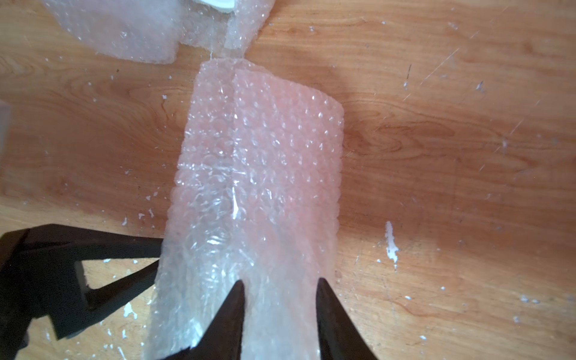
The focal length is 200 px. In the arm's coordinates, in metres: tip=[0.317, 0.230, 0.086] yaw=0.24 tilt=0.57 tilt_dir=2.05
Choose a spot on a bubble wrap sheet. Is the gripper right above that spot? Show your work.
Bubble wrap sheet: at (136, 30)
Where the gripper would land: (296, 250)
Offset right in the image ≈ -0.119 m
Offset up in the image ≈ 0.159 m
Image right, in the arm's axes = (cos(yaw), sin(yaw)) = (cos(0.24), sin(0.24)) = (0.971, 0.238)
Image up, in the arm's axes = (-sin(yaw), cos(yaw)) = (-0.238, 0.971)
Move = offset right × image right + offset up × image up = -0.119 × (0.971, 0.238) + 0.159 × (-0.238, 0.971) = (-0.153, 0.126) m
New position = tip + move = (0.317, 0.230) + (-0.153, 0.126) = (0.164, 0.356) m
Distance to move = √((-0.153)² + 0.126²) = 0.198 m
Lined up (within 0.02 m)? 0.198 ≥ 0.02, so no
